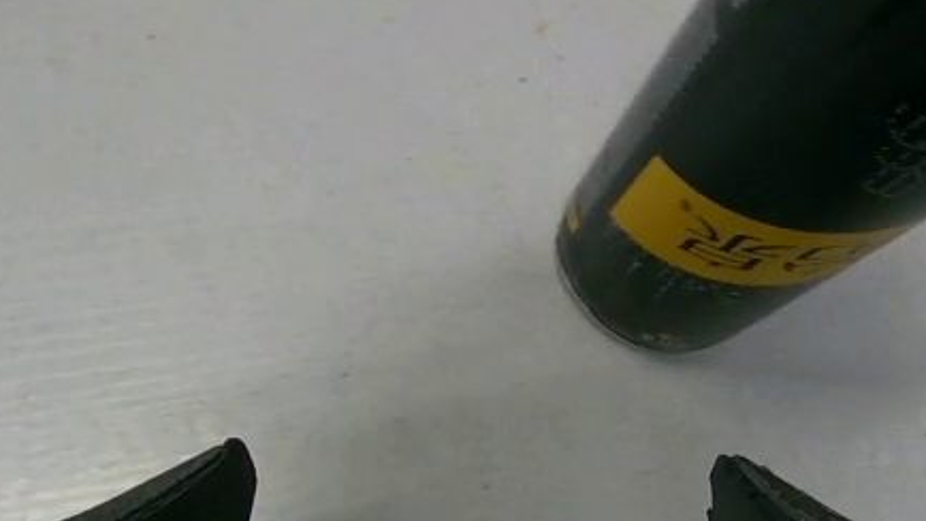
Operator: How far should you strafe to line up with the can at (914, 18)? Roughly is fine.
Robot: Right: 0.05 m.
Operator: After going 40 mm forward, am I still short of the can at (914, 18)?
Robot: No.
